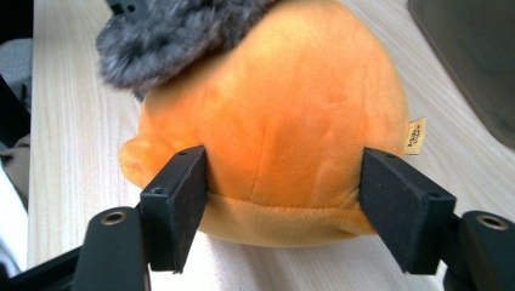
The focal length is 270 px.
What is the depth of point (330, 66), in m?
0.09
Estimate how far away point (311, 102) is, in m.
0.09
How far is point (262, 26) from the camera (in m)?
0.09
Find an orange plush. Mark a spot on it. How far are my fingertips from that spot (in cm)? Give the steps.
Where the fingertips would meet: at (278, 160), depth ≈ 11.2 cm
Orange plush: at (284, 102), depth ≈ 9.0 cm
Forward = object depth - fingertip depth = 9.0 - 11.2 = -2.2 cm
Right of the fingertips ≈ 0.0 cm
Down from the fingertips ≈ -2.1 cm
Distance = √(forward² + right² + down²) = √((-2.2)² + 0.0² + (-2.1)²) = 3.0 cm
